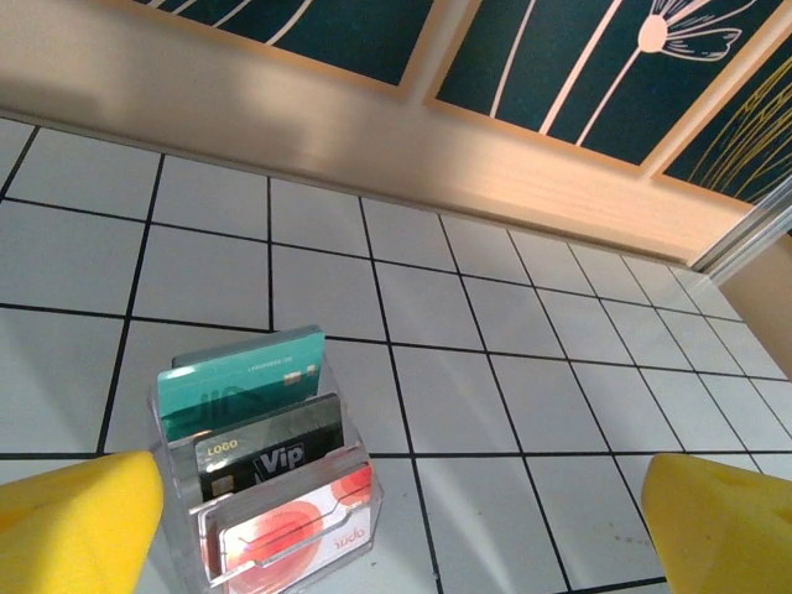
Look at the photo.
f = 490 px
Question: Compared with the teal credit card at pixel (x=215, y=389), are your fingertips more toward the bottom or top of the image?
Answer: bottom

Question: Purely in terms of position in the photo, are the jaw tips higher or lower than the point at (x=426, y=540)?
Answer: higher

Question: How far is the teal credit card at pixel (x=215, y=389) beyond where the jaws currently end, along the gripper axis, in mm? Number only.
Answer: 144

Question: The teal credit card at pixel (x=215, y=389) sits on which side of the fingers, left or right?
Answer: left

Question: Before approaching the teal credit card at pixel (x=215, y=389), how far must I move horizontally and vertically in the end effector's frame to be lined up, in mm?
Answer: 97 left, 87 down

